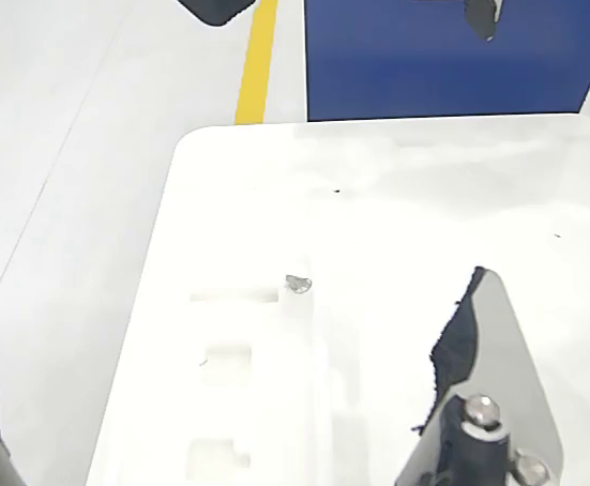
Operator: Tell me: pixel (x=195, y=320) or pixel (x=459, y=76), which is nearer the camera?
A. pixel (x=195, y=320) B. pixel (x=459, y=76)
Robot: A. pixel (x=195, y=320)
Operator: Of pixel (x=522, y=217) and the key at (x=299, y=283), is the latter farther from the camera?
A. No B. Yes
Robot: A. No
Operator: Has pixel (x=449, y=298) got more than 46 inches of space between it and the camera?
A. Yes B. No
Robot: B. No
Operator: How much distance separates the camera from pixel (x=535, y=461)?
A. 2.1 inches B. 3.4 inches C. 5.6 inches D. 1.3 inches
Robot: B. 3.4 inches
